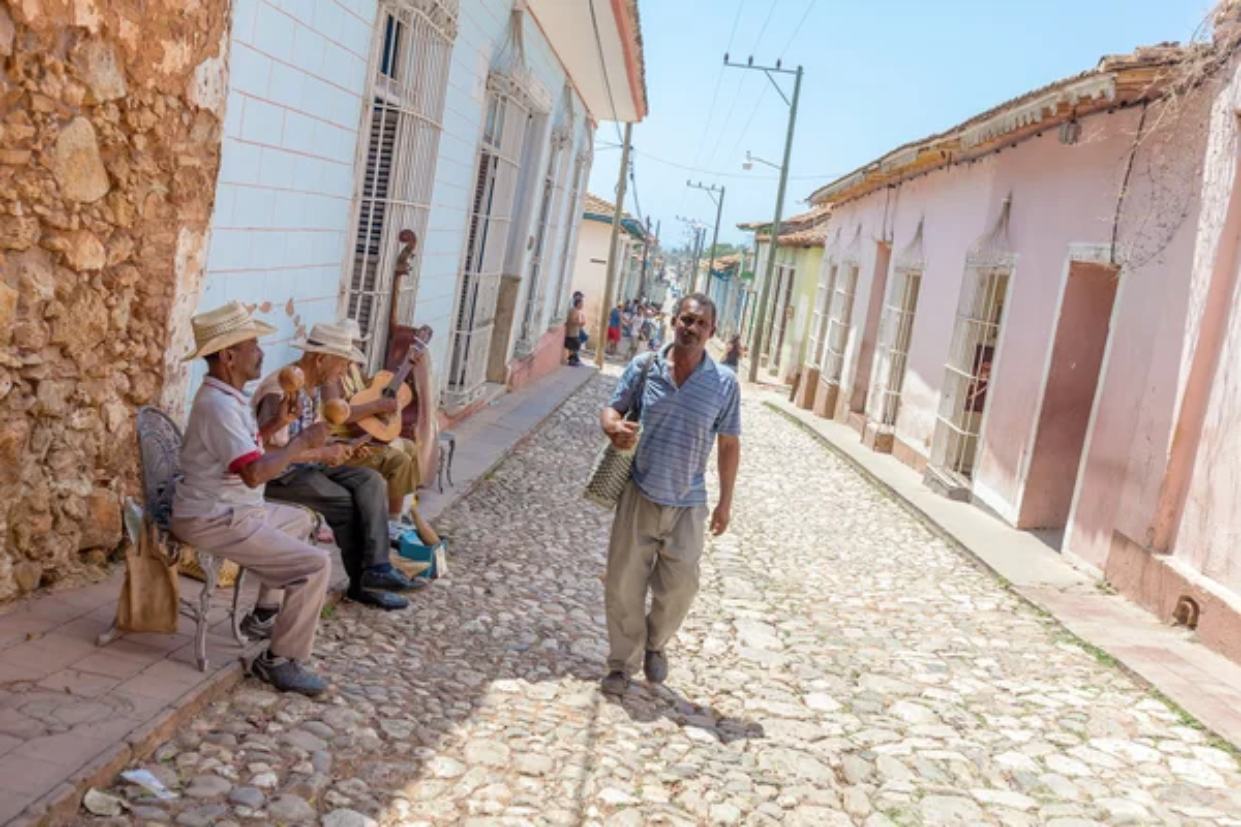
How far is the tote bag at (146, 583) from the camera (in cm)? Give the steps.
Edges: (146, 520), (126, 633)
Real size ≈ 36.8 cm
Size in pixels = √((146 − 126)² + (633 − 520)²) = 115 px
Focal length ≈ 1240 px
Distance from the camera = focal length × real size / size in pixels = 1240 × 36.8 / 115 = 396.8 cm
